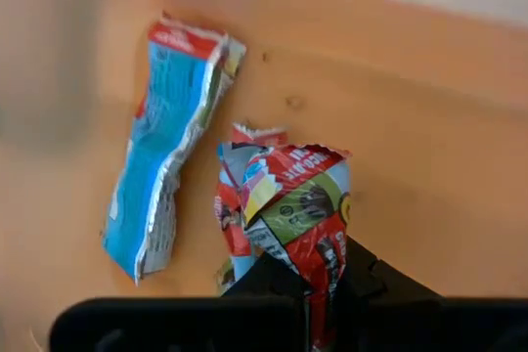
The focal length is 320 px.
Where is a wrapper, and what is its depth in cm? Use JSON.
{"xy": [195, 54], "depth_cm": 13.1}
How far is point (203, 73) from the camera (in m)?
0.13
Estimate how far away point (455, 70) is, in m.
0.12
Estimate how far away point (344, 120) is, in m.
0.14
